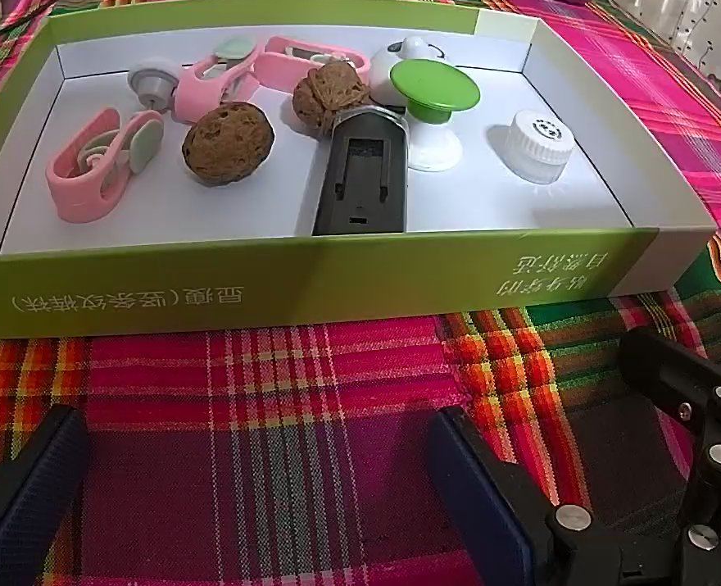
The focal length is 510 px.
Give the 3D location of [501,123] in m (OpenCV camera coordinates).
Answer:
(0.066, -0.075, 0.214)

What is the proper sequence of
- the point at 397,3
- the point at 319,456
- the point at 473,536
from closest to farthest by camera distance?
1. the point at 473,536
2. the point at 319,456
3. the point at 397,3

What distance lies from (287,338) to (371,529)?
0.179 feet

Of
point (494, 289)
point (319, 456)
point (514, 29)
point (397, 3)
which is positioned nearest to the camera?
point (319, 456)

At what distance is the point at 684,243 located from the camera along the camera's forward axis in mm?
146

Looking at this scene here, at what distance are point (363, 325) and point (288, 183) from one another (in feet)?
0.198

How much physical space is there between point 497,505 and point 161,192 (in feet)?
0.453

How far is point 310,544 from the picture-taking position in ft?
0.341

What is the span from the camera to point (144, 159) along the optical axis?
0.159m

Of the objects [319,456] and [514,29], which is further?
[514,29]

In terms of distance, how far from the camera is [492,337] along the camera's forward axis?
14.5 cm

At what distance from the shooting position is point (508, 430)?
129 mm

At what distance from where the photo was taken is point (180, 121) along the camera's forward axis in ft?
0.591

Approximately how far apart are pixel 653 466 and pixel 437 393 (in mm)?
74

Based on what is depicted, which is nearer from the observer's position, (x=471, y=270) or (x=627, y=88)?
(x=471, y=270)

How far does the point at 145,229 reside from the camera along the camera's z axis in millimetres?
147

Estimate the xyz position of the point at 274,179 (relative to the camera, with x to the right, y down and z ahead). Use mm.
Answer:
(-29, -39, 169)

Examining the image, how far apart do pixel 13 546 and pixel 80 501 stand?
0.039 m

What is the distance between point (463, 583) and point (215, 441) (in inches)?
2.73

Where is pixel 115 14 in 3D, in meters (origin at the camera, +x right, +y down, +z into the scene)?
(-0.100, -0.122, 0.175)

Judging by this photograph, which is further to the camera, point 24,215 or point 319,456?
point 24,215

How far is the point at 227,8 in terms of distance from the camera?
18.9cm

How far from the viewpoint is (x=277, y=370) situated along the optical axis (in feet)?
0.419
